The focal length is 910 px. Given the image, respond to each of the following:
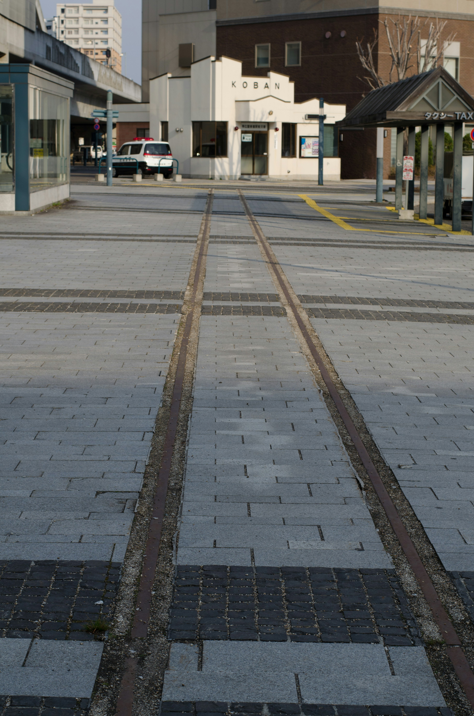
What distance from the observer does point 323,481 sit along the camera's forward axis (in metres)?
5.00

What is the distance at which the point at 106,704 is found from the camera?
9.85 ft

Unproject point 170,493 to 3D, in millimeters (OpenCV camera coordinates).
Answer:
(-356, 722, 4829)

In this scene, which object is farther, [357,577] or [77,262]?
[77,262]

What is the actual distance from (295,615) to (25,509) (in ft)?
5.32

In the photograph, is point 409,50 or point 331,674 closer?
point 331,674

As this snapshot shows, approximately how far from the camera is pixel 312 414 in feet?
20.7

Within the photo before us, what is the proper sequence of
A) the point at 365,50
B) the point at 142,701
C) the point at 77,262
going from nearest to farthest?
the point at 142,701
the point at 77,262
the point at 365,50

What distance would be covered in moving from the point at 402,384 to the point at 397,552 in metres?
3.14

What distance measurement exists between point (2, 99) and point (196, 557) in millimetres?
19366

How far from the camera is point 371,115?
23.0m

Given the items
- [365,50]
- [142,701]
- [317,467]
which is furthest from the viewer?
[365,50]

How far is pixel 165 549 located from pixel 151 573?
0.82 feet

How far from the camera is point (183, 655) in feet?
10.7

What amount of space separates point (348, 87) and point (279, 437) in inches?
2070

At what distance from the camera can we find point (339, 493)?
15.9 feet

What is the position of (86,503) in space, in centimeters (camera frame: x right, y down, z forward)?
(-77, 74, 461)

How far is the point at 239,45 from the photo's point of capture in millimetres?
59344

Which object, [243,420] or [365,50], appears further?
[365,50]

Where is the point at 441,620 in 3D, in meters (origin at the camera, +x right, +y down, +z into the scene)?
(0.80, 1.03, 3.57)

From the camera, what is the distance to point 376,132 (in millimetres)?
56955

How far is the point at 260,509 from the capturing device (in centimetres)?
459

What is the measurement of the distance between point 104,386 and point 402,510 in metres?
3.01
